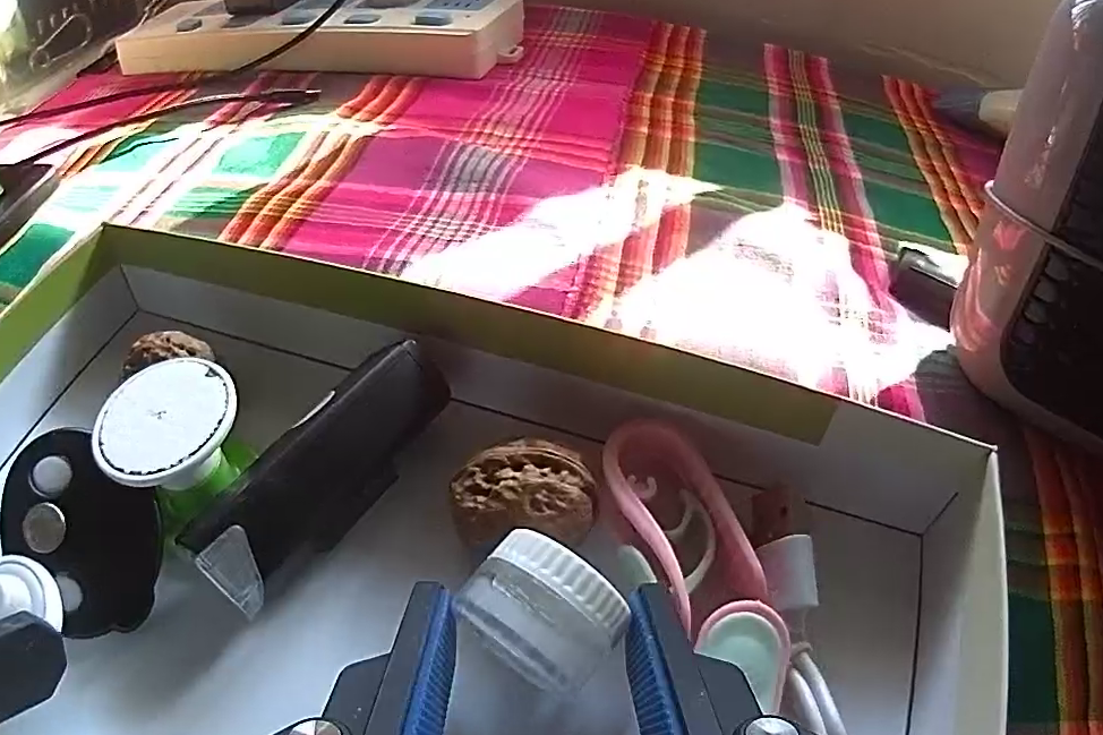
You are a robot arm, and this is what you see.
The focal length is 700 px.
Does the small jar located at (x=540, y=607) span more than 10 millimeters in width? yes
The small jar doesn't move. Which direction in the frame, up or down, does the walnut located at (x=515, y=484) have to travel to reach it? down
